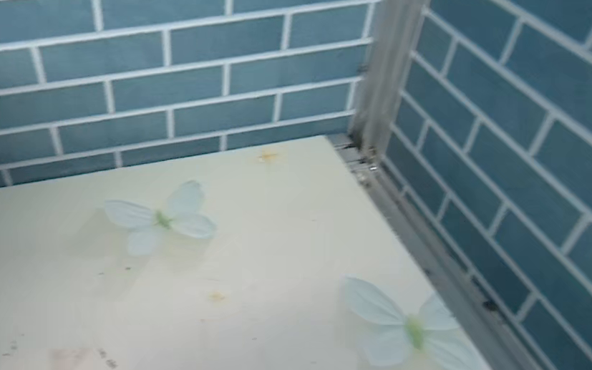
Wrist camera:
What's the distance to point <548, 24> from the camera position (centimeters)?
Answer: Around 42.8 cm.
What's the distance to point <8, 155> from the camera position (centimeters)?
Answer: Around 46.9 cm.
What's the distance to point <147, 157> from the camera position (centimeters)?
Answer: Around 54.3 cm.
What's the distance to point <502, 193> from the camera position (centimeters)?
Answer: Around 48.2 cm.
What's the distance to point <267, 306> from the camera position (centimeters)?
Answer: Around 40.5 cm.
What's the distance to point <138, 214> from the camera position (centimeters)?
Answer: Around 46.1 cm.
